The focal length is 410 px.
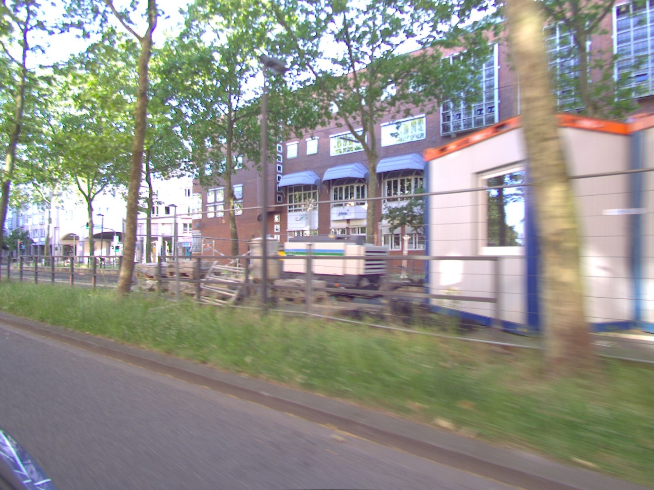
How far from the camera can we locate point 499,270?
550 centimetres

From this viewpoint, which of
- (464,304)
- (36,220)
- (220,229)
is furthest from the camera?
(36,220)

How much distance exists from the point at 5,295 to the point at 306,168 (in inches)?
1221

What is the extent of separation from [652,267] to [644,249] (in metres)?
0.27

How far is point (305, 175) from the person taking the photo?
38.2 meters

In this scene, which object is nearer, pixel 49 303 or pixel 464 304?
pixel 464 304

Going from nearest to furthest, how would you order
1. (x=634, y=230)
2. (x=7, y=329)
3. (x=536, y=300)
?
1. (x=536, y=300)
2. (x=7, y=329)
3. (x=634, y=230)

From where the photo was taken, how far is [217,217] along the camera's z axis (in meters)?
48.2

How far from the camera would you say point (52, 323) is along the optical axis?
7753mm

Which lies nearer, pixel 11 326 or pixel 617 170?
pixel 617 170

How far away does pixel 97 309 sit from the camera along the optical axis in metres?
7.64

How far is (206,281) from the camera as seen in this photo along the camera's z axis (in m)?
8.28

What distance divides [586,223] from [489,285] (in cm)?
200

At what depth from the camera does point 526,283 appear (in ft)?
16.6

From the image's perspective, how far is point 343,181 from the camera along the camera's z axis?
120ft

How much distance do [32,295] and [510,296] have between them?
35.0 feet

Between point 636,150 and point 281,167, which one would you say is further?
point 281,167

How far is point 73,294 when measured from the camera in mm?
10002

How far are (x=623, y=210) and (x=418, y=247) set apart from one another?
94.6 ft

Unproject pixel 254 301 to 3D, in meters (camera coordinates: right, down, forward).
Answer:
(-1.30, 0.99, 7.37)

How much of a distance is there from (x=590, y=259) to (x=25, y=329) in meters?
9.25

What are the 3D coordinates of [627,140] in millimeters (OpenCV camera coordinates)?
(4019, -1364, 5394)

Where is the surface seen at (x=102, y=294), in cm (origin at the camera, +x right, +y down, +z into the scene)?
(-502, 108, 921)
